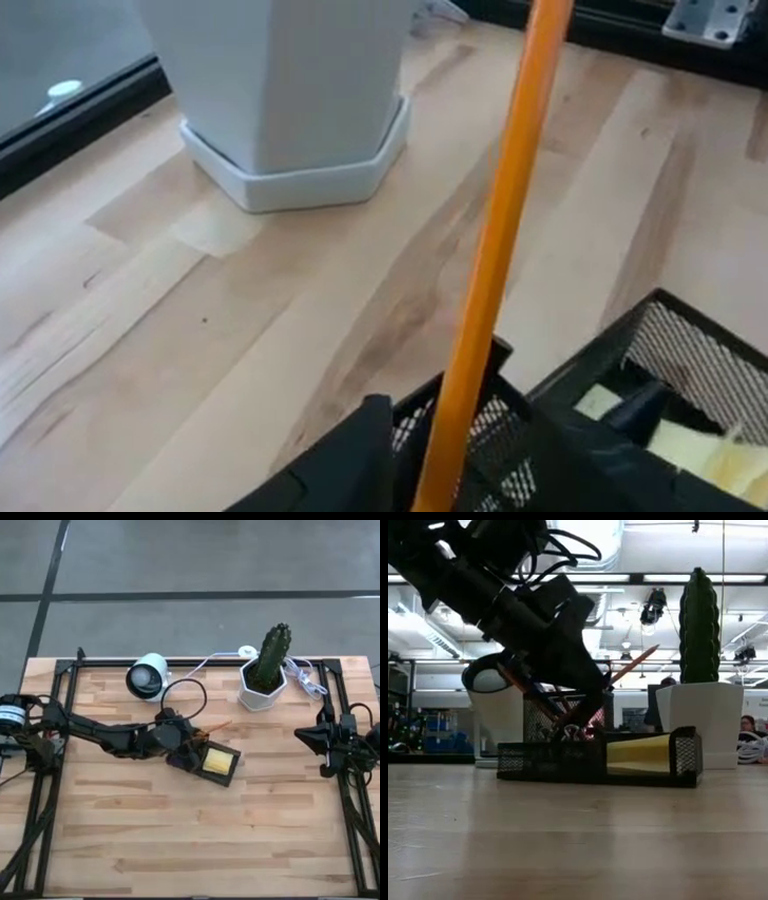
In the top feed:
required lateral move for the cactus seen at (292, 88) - Left.
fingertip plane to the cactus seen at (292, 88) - 18 centimeters.
